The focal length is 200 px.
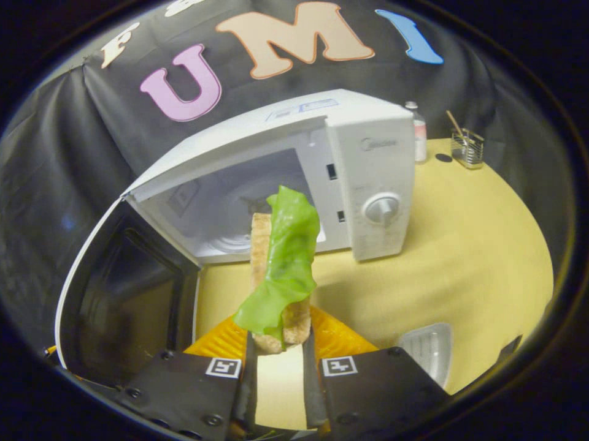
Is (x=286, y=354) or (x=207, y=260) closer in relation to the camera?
(x=286, y=354)

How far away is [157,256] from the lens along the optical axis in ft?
0.944

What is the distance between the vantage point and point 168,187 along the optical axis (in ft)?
0.754

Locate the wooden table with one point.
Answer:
(455,257)

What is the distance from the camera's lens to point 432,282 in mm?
249

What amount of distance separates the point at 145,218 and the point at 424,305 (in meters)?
0.488

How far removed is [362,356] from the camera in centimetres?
6.3

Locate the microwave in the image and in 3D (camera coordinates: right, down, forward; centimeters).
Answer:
(314, 177), at (2.5, -5.8, 23.1)

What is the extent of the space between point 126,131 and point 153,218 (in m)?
0.632

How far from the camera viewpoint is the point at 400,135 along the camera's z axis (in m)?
0.150

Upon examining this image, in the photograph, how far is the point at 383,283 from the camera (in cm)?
28.2

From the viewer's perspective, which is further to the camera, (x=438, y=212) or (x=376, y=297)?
(x=438, y=212)

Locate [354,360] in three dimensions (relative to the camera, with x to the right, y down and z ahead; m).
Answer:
(0.028, 0.068, 0.061)

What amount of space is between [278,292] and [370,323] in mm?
231

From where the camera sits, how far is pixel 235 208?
0.360m

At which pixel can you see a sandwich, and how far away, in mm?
(277, 269), 101 mm

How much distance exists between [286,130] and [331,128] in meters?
0.048

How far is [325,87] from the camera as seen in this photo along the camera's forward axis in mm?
441

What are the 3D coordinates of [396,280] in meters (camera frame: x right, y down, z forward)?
(0.169, 0.110, 0.277)

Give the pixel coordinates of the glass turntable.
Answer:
(234, 242)
